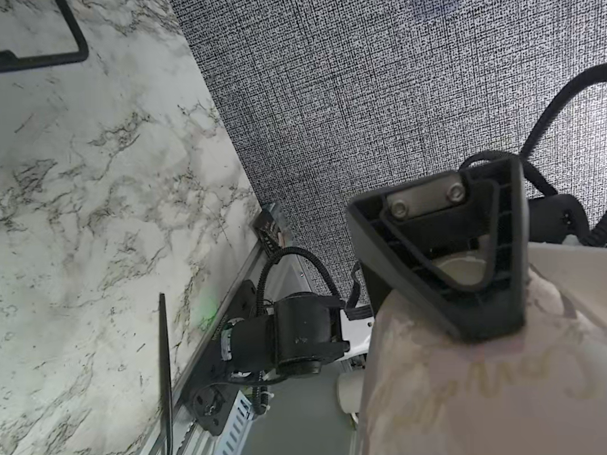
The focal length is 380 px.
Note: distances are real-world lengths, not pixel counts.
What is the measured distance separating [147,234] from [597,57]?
636mm

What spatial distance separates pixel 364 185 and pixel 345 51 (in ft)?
0.67

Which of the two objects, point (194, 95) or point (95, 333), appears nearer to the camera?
point (95, 333)

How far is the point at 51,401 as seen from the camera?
28.6cm

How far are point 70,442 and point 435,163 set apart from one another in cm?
58.9

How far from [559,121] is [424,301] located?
62.9 centimetres

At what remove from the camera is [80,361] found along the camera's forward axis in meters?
0.31

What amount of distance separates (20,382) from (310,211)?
522 millimetres

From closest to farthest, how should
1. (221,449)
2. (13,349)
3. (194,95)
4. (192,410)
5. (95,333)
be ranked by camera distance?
(13,349)
(95,333)
(192,410)
(221,449)
(194,95)

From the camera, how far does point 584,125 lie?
566 mm

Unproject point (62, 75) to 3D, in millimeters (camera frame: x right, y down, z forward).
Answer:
(-202, -118, 376)

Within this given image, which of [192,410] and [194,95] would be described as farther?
[194,95]

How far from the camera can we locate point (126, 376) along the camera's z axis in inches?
13.59

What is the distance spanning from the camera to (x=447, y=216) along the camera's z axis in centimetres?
13.3

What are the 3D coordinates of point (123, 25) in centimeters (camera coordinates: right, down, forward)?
(-18.6, -19.7, 46.5)

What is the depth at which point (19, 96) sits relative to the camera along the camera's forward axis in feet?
1.09

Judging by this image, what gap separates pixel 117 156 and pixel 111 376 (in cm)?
19.6

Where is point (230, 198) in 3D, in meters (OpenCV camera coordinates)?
(-0.100, -0.036, 0.583)

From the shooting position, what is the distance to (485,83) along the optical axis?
0.57 metres

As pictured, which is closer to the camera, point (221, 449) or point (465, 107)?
point (221, 449)

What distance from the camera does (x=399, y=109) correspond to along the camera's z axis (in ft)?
2.04

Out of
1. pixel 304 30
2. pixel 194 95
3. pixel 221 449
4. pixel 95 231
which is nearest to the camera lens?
pixel 95 231

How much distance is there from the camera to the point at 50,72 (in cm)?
36.7
